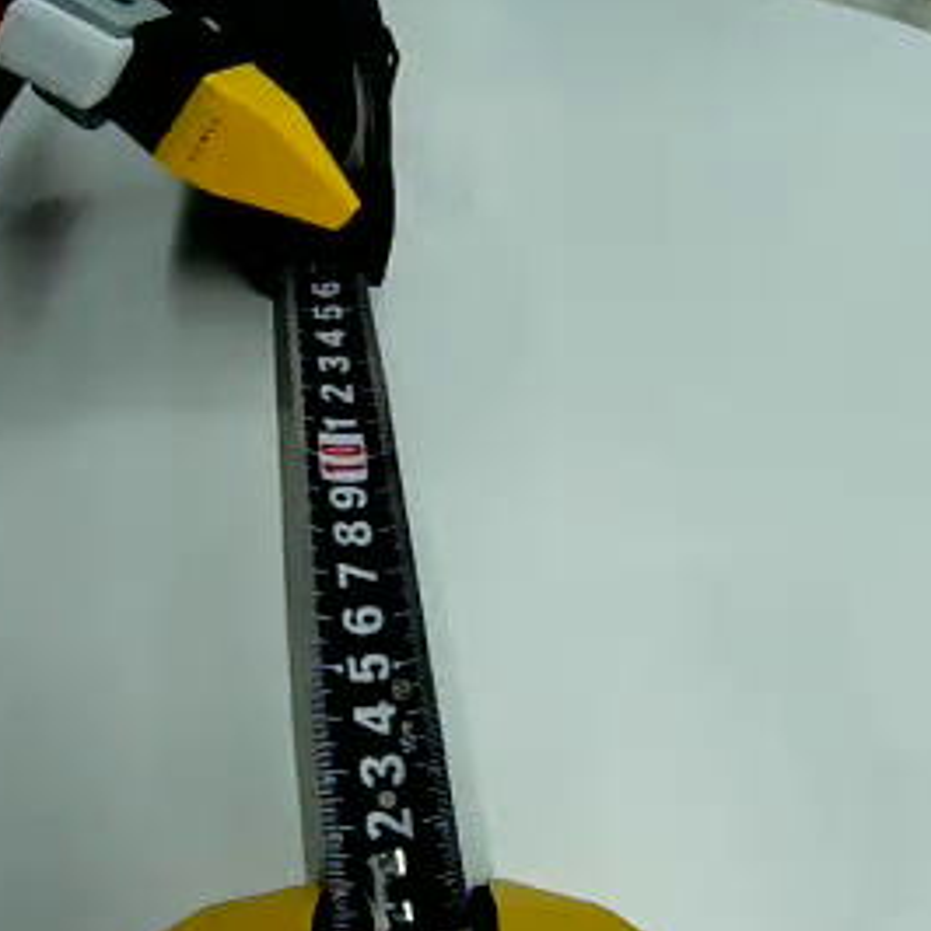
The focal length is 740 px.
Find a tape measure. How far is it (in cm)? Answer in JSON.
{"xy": [390, 862], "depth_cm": 10.8}
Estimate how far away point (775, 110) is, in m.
0.28
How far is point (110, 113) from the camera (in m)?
0.15
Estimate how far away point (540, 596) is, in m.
0.16
